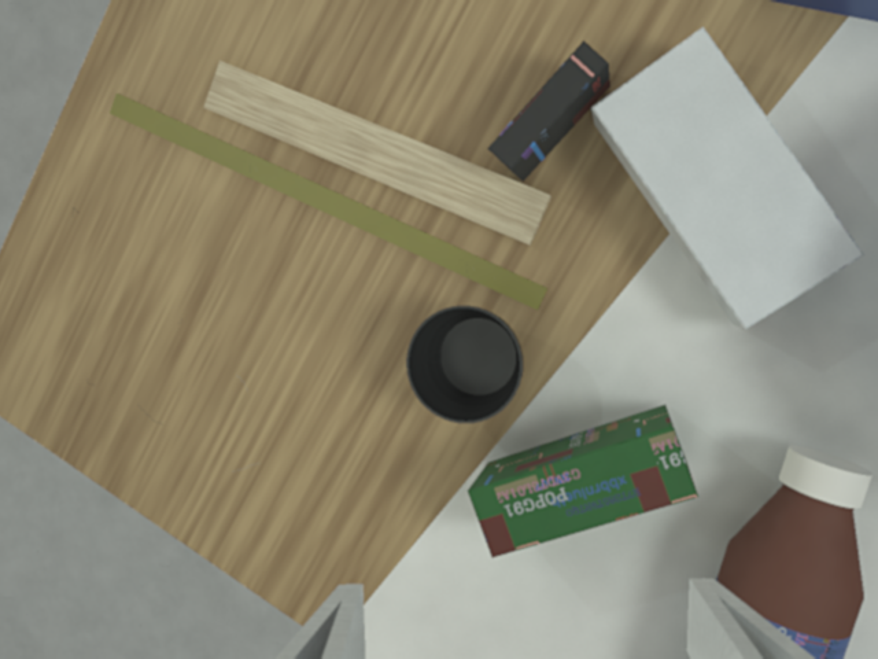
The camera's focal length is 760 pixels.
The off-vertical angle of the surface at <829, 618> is 68°.
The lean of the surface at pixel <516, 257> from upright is 90°.
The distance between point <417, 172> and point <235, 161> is 9 cm.
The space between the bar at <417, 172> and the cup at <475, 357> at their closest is 3 cm.
